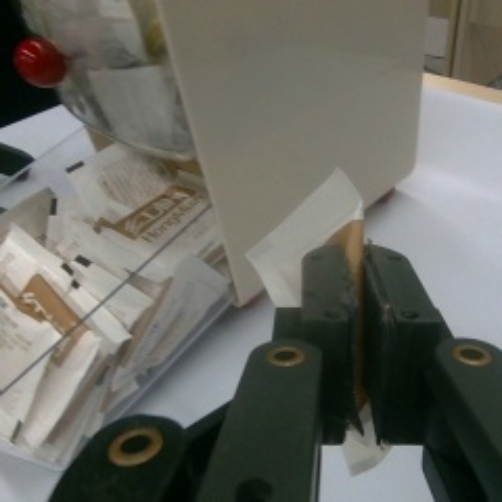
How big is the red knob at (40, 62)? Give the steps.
Real span ≈ 1.7 cm
Endpoints: (40, 38), (40, 86)
Apparent span = 86 - 38 = 48 px
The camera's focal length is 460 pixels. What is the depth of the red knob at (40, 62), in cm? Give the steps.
Distance from the camera = focal length · real span / apparent span = 460 · 1.7 / 48 = 16.3 cm
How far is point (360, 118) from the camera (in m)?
0.235
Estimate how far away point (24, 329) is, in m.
0.179
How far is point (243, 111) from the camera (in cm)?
17.7
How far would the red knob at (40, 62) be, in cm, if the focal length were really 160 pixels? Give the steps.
Distance from the camera = focal length · real span / apparent span = 160 · 1.7 / 48 = 5.7 cm
